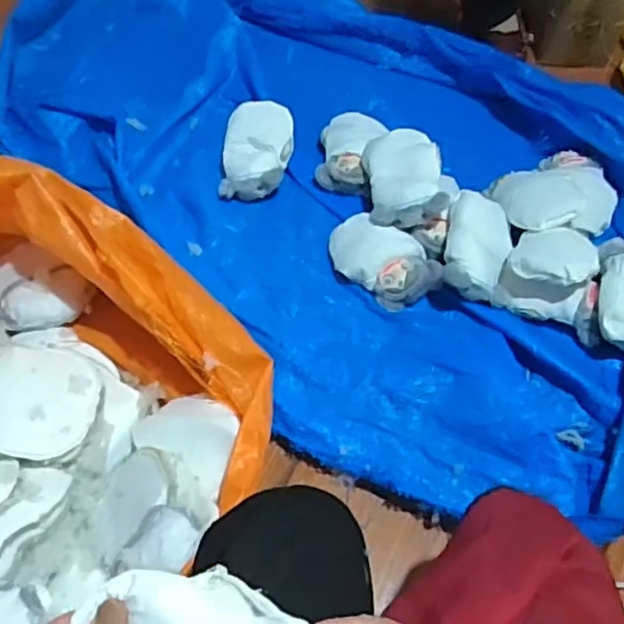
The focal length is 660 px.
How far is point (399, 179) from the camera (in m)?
1.03
